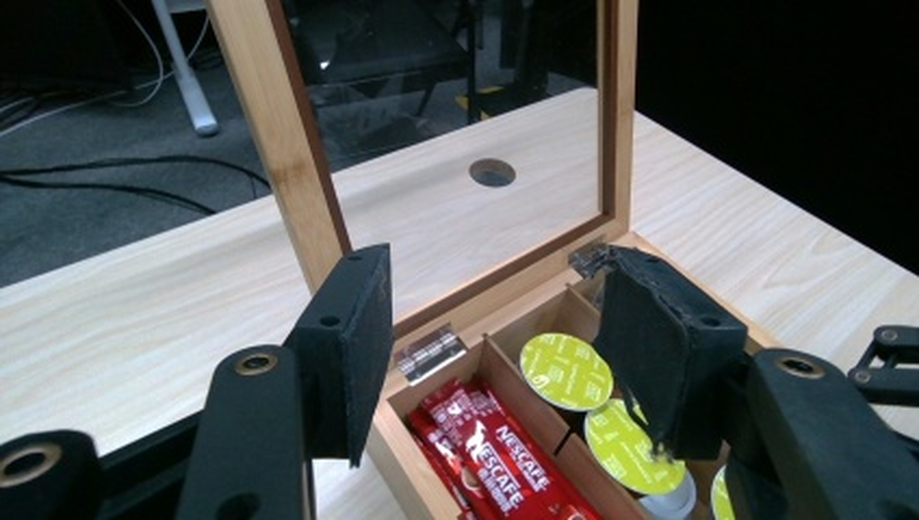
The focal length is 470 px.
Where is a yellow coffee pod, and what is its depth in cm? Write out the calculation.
Location: (566, 371)
Edges: (523, 350), (610, 393)
Size in the image = sqrt((610 - 523)^2 + (393 - 350)^2) = 97 px
Actual size: about 5.2 cm
Depth = focal length * actual size / size in the image = 470 * 5.2 / 97 = 25.2 cm
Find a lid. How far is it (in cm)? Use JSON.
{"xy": [486, 200], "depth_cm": 26.5}
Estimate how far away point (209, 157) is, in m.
1.477
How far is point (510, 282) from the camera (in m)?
0.289
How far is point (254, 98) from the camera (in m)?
0.173
